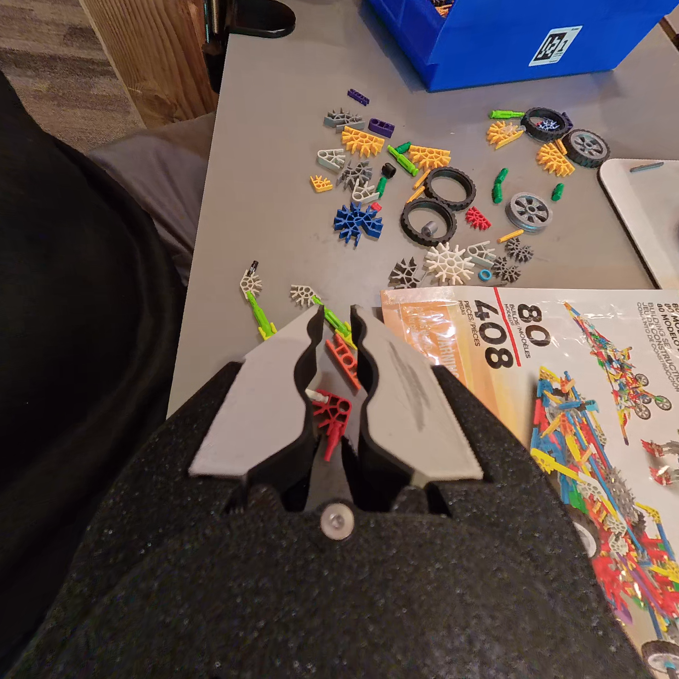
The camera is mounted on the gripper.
Prompt: What's the range from the camera to the point at (285,12)?
Options: 53.8 centimetres | 17.2 centimetres | 30.4 centimetres | 95.1 centimetres
Response: 30.4 centimetres

Prompt: The point at (330,372) is how far from the camera?
Options: 18.3 centimetres | 9.0 centimetres | 36.9 centimetres
Response: 18.3 centimetres

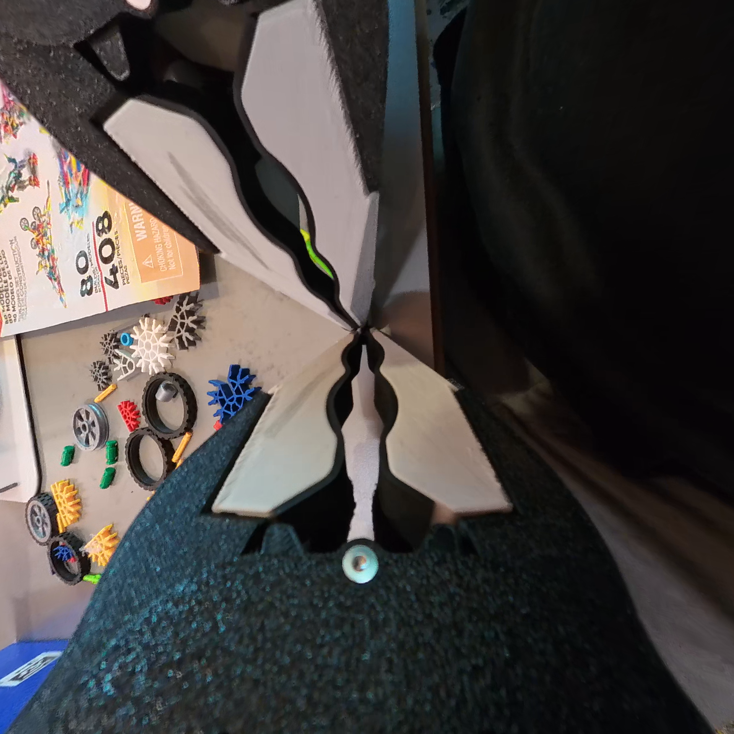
Prompt: What's the range from the camera to the point at (137,158)?
Options: 30.0 centimetres | 8.5 centimetres | 16.0 centimetres | 4.6 centimetres
Response: 8.5 centimetres

Prompt: The point at (721,230) is how far from the camera?
Options: 7.8 centimetres | 16.0 centimetres | 33.0 centimetres
Response: 7.8 centimetres

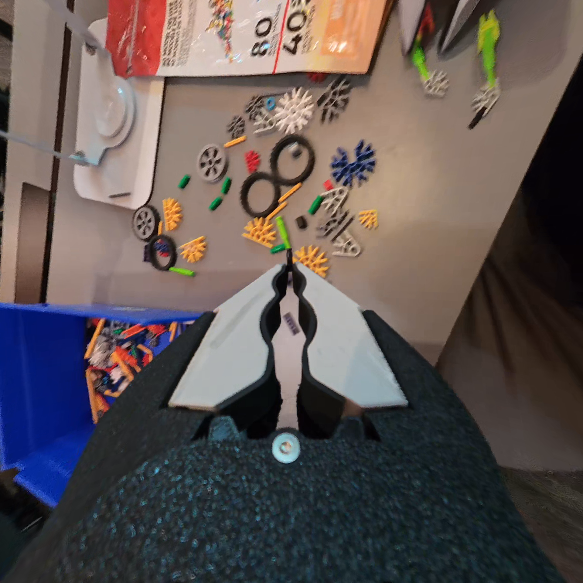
Prompt: What's the range from the camera to the point at (16,240)?
Options: 46.1 centimetres | 92.4 centimetres
Response: 46.1 centimetres

Prompt: The point at (83,400) is how far from the camera?
Options: 143.8 centimetres | 37.6 centimetres | 73.6 centimetres
Response: 37.6 centimetres

